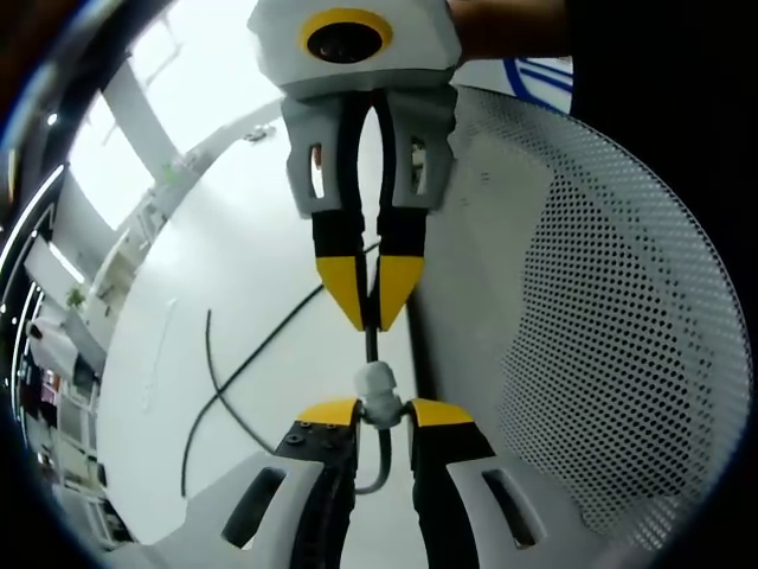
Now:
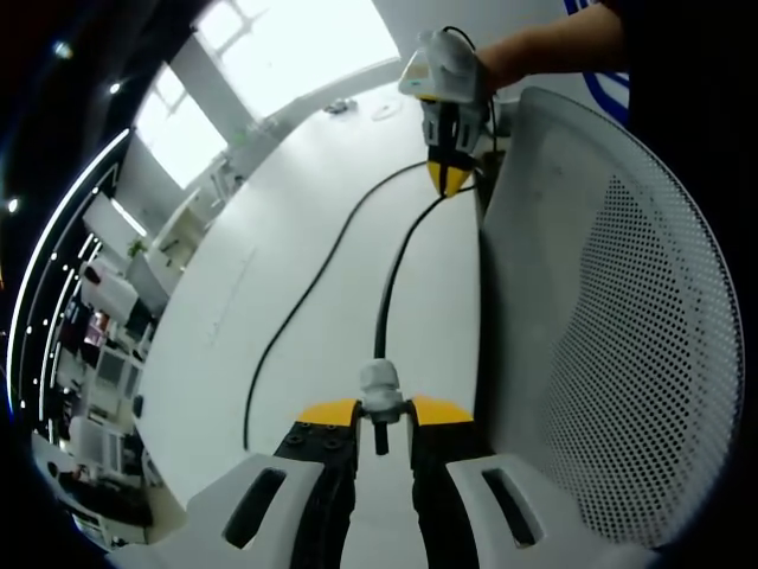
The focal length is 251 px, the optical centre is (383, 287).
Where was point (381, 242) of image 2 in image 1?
[300, 282]
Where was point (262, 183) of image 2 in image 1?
[185, 220]
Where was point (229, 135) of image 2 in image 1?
[155, 170]
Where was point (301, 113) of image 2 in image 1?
[222, 143]
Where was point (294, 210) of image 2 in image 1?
[212, 251]
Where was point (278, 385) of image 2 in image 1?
[220, 453]
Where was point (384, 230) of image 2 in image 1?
[302, 268]
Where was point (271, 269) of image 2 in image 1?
[194, 322]
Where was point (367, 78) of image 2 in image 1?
hidden
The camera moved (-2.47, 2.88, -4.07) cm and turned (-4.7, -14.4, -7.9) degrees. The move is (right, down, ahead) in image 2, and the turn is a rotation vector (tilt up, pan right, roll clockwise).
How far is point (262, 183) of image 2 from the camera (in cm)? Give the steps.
Match in image 1: (185, 220)
Lens distortion: too large to triangulate
Depth by eye ≈ 98.7 cm
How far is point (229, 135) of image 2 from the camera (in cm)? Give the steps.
Match in image 1: (155, 170)
Lens distortion: too large to triangulate
Depth by eye ≈ 203.1 cm
